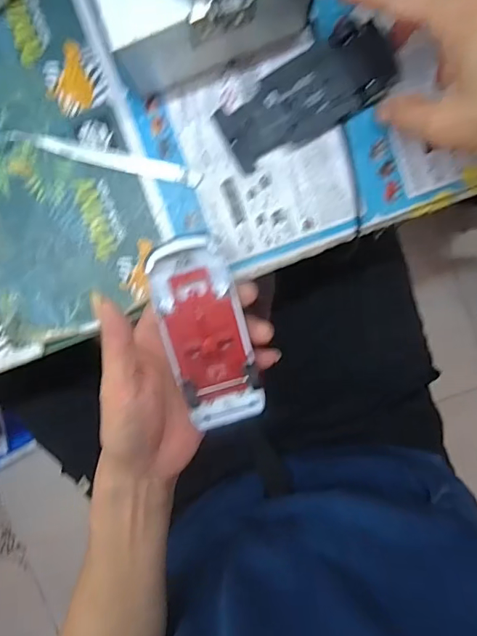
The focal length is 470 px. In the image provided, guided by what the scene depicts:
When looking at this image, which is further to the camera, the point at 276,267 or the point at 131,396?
the point at 276,267

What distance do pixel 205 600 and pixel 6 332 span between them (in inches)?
10.72

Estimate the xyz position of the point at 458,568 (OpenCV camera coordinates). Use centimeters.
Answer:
(15.1, 17.3, 32.9)

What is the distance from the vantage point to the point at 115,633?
340 millimetres

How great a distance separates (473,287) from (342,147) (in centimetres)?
89.6

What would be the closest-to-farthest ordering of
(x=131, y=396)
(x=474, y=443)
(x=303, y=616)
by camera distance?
1. (x=131, y=396)
2. (x=303, y=616)
3. (x=474, y=443)

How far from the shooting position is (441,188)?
348mm

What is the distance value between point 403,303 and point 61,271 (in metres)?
0.375

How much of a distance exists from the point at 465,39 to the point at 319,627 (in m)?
0.356

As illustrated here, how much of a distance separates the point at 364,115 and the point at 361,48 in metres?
0.041

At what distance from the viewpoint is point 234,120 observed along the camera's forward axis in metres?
0.332

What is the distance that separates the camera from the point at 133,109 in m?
0.337

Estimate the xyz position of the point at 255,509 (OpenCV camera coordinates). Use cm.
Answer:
(1.6, 18.7, 45.4)

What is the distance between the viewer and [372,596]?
1.071 ft

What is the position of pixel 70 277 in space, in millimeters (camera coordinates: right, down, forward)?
(-127, -30, 345)

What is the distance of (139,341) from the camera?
12.37 inches

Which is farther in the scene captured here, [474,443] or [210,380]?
[474,443]

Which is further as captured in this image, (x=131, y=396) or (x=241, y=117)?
(x=241, y=117)

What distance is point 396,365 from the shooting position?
20.56 inches

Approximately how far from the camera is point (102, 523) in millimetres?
334

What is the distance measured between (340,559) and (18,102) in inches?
16.69

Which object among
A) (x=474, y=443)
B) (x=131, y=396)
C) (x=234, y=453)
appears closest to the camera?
(x=131, y=396)

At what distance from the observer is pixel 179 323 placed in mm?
308
